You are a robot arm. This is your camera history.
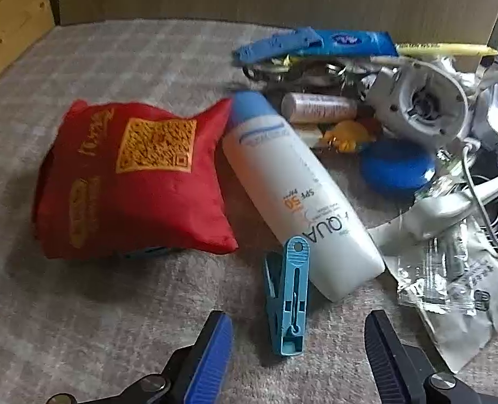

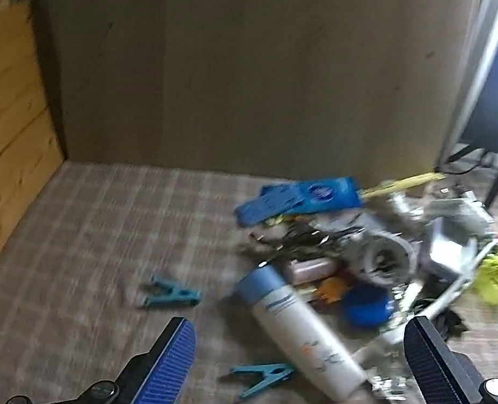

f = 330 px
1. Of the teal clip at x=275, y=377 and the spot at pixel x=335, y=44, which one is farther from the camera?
spot at pixel x=335, y=44
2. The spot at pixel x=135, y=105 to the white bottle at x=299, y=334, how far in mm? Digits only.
358
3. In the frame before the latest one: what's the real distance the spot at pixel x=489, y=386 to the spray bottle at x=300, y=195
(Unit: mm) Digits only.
154
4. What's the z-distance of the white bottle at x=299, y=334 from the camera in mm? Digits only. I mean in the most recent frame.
263
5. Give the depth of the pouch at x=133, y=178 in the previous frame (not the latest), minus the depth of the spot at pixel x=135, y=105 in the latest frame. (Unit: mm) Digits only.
-286
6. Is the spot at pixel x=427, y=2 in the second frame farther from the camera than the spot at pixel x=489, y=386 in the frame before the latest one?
yes
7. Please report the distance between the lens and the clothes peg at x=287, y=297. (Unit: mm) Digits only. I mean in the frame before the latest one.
143
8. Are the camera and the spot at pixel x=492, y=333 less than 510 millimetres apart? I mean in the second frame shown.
yes
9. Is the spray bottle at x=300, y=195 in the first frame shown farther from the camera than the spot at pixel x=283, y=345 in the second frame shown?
no
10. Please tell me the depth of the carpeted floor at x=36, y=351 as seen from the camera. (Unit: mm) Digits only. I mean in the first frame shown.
142
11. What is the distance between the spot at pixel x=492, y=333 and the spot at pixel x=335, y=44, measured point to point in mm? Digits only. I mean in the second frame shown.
388
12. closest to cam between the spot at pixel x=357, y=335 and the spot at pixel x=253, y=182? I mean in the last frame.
spot at pixel x=357, y=335
